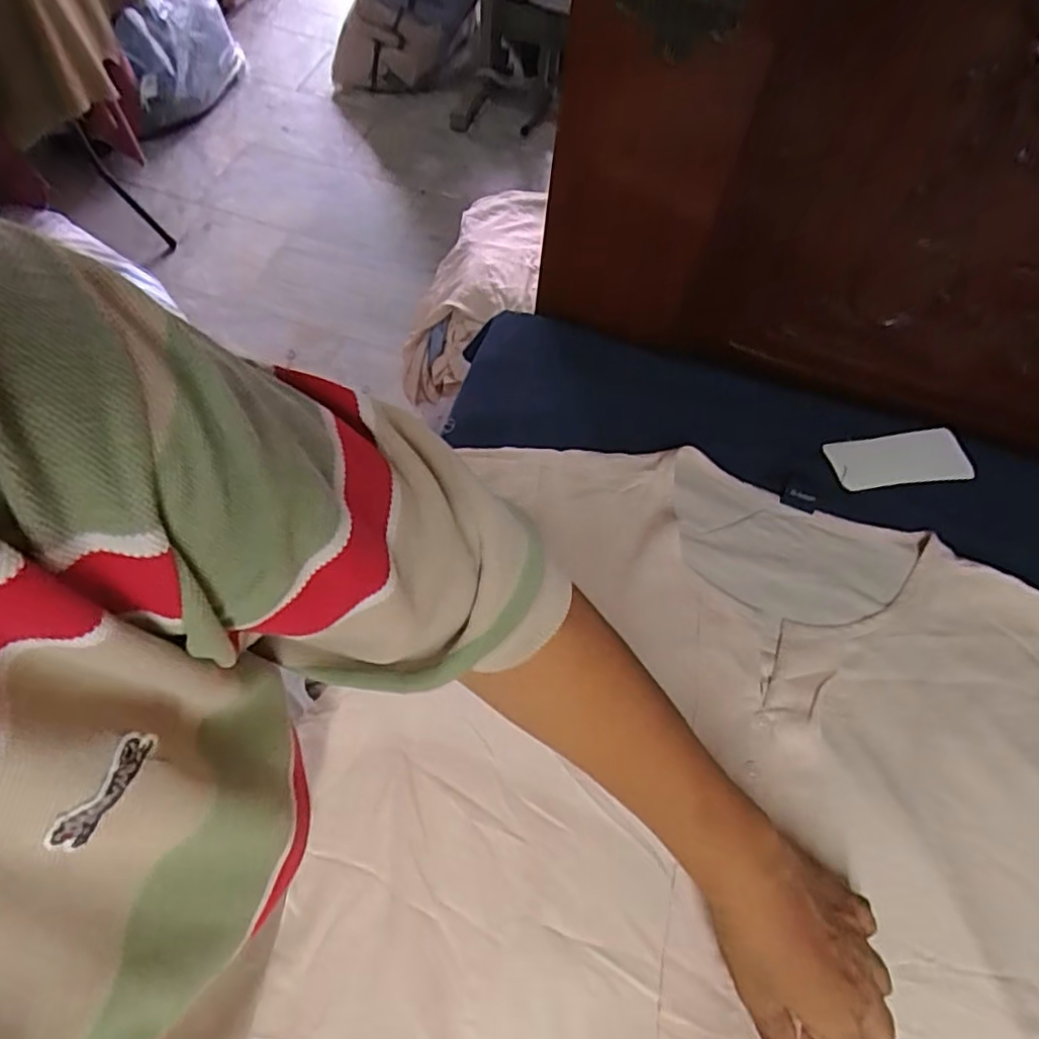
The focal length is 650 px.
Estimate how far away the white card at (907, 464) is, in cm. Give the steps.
Edge pixels: (830, 466), (965, 452)
True size: about 11.0 cm
Apparent size = sqrt((965 - 830)^2 + (466 - 452)^2) = 136 px
Distance = focal length * true size / apparent size = 650 * 11.0 / 136 = 52.6 cm
